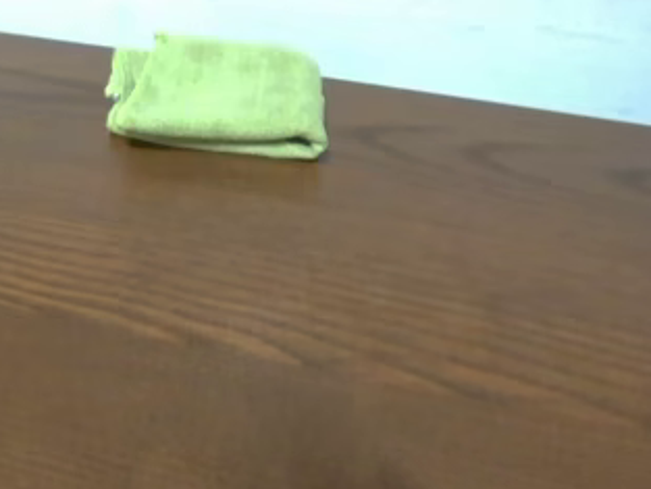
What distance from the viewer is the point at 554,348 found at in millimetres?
354

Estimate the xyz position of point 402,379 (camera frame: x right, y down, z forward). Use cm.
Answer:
(3.6, 6.4, 32.2)

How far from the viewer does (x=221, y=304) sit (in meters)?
0.349

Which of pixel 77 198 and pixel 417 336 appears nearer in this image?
pixel 417 336

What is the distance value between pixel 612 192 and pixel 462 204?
11.5 cm

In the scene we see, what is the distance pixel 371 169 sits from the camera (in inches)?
18.97

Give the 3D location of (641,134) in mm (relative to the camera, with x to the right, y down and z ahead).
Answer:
(254, -88, 582)

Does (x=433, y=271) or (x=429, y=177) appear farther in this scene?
(x=429, y=177)

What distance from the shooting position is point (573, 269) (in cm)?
41.4

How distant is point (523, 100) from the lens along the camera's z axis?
0.646 meters

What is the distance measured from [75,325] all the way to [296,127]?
214 millimetres

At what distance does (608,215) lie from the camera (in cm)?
47.0

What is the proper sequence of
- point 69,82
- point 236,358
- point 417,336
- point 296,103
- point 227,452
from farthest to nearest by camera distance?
1. point 69,82
2. point 296,103
3. point 417,336
4. point 236,358
5. point 227,452

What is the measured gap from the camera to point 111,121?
18.12 inches

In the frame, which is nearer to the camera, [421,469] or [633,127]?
[421,469]

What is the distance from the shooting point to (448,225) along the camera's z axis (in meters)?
0.436

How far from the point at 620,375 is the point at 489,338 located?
0.211 feet

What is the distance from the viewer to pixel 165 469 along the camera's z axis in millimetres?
264

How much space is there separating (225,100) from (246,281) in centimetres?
16.2

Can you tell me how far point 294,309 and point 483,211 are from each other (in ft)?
0.540

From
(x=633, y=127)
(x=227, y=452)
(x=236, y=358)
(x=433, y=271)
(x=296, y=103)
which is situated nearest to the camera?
(x=227, y=452)

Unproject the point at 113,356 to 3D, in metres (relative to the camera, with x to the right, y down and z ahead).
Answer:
(-0.101, 0.053, 0.310)

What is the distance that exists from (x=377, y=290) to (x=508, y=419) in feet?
0.330
